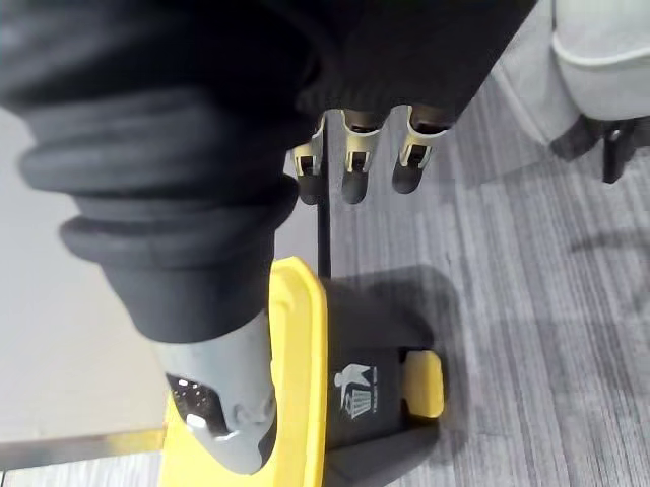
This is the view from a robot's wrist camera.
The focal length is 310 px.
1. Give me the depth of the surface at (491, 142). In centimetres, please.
about 66.1 cm
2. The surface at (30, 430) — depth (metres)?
about 0.400 m
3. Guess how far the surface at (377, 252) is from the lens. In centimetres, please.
about 80.5 cm
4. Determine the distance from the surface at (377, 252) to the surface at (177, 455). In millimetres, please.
about 590 mm
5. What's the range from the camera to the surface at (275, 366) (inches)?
about 13.5 in
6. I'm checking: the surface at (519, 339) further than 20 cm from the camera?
yes
